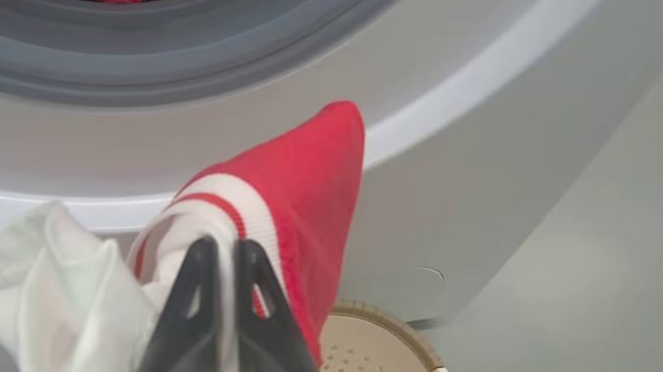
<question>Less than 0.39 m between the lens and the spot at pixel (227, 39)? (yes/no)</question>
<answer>Yes.</answer>
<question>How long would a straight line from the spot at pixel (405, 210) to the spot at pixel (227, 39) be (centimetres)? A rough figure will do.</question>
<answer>Around 17 cm.</answer>
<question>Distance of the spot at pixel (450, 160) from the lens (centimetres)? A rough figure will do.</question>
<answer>It's roughly 30 cm from the lens.</answer>
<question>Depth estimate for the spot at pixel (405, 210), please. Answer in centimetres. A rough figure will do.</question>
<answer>Maybe 33 cm.</answer>
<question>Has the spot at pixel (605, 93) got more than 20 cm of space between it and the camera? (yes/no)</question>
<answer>Yes.</answer>
